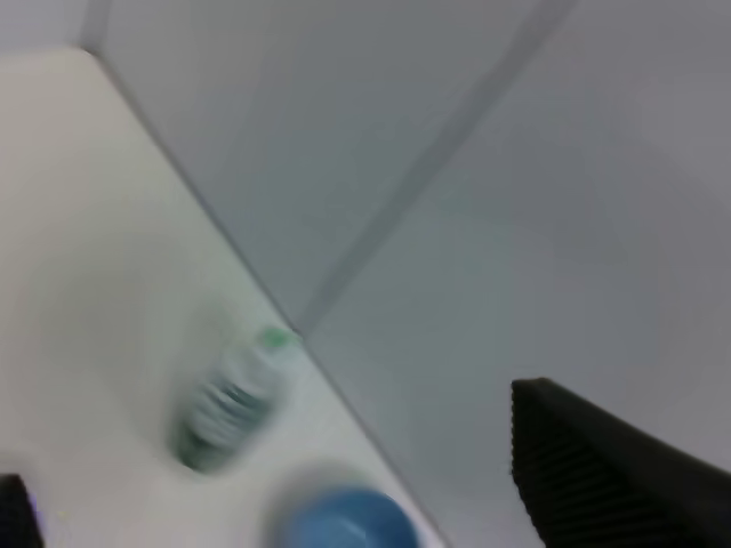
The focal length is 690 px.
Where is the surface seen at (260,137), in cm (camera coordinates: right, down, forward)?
(-10.0, -12.9, 65.2)

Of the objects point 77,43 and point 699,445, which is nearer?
point 699,445

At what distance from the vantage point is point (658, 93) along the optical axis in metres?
0.39

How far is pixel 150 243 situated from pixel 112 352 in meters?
0.11

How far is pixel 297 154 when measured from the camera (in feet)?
2.05

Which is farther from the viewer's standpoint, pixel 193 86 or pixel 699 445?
pixel 193 86

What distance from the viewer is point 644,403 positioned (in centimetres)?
45.2

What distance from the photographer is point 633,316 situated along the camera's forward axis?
1.440 feet

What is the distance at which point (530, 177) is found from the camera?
0.46 m

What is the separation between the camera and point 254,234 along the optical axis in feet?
2.23

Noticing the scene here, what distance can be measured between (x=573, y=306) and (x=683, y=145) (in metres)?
0.13

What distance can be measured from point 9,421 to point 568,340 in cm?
39.3

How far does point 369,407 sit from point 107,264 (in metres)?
0.26

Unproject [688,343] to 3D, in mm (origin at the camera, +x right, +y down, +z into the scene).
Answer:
(192, 41, 420)

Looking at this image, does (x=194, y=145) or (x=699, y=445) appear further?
(x=194, y=145)

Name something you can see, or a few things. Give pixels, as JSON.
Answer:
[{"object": "water bottle", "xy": [229, 394]}]

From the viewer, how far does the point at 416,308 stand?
576 millimetres

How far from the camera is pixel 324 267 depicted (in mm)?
643
